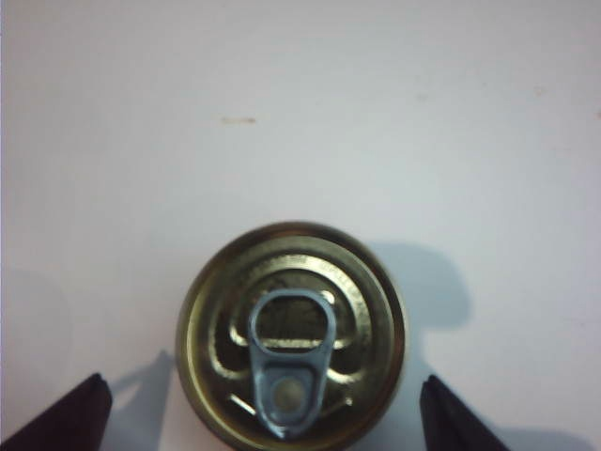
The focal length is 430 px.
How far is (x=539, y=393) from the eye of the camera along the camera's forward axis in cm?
11.9

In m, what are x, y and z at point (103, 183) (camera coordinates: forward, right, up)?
(0.164, -0.077, 0.016)

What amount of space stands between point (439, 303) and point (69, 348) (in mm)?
122

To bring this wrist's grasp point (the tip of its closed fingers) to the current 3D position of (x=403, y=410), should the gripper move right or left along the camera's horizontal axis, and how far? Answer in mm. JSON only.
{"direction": "right", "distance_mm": 37}

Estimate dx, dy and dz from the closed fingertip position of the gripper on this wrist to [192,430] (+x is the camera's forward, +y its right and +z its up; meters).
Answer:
(0.033, -0.025, -0.025)

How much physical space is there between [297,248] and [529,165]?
88 mm

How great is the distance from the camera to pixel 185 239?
15.1cm

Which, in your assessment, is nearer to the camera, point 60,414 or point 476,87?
point 60,414

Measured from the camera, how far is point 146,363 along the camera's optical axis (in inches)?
5.44

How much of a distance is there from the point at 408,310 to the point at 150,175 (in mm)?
106

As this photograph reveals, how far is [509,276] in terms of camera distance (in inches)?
5.15

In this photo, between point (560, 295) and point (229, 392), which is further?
point (560, 295)

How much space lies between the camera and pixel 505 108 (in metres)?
0.150

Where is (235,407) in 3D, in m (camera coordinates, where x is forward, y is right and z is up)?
(0.093, -0.015, -0.040)

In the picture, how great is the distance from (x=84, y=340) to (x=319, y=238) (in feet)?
0.308

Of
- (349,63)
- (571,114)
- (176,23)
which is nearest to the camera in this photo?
(571,114)

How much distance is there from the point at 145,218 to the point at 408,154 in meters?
0.097

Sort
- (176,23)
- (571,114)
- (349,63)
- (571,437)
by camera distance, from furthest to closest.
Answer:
1. (176,23)
2. (349,63)
3. (571,114)
4. (571,437)

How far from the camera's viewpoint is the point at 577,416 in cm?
11.6

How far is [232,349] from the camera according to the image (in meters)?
0.097

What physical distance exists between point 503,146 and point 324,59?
0.075 meters

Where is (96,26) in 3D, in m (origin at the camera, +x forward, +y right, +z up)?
(0.194, -0.095, 0.089)

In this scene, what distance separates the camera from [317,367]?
93 millimetres

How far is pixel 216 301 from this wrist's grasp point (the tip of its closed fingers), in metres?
0.023

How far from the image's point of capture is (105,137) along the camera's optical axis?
17.2 centimetres

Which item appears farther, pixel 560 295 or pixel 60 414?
pixel 560 295

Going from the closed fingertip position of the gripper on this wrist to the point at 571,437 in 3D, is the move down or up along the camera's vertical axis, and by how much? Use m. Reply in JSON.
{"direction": "down", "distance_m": 0.020}
